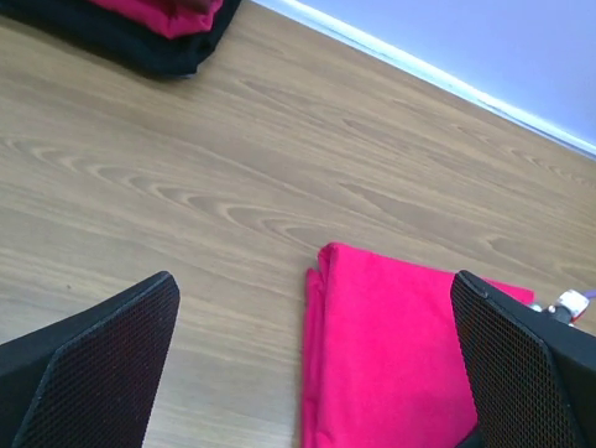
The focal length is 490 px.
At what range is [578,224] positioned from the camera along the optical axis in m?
0.620

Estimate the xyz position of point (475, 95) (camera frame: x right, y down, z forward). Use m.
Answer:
(0.257, -0.185, 0.682)

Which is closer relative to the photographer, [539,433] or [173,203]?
[539,433]

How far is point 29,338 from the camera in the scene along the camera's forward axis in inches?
3.83

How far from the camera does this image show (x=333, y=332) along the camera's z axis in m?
0.392

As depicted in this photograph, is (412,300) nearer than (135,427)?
No

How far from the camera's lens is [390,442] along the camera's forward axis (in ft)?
1.234

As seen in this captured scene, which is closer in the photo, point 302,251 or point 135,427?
point 135,427

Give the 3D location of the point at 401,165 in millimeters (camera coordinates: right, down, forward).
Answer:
(120, -68, 554)

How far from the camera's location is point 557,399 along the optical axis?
0.255 feet

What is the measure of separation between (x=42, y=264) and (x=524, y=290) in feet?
1.513

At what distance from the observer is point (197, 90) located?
50.0 centimetres

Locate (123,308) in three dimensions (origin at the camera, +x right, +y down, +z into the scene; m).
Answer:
(-0.040, 0.020, 0.115)

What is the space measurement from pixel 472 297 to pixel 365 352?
28.8 centimetres

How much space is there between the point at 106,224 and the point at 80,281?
5.2 centimetres

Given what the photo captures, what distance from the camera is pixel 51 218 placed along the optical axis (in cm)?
38.5

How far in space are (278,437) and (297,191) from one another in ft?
0.744

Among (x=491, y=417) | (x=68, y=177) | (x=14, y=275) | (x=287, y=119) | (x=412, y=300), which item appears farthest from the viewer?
(x=287, y=119)

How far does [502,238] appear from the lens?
1.817 ft

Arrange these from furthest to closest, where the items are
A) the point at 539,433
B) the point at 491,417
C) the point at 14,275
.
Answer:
the point at 14,275 > the point at 491,417 > the point at 539,433

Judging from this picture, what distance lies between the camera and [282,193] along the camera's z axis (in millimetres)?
474

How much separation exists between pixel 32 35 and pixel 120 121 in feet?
0.393

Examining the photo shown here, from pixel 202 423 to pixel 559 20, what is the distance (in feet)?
2.061
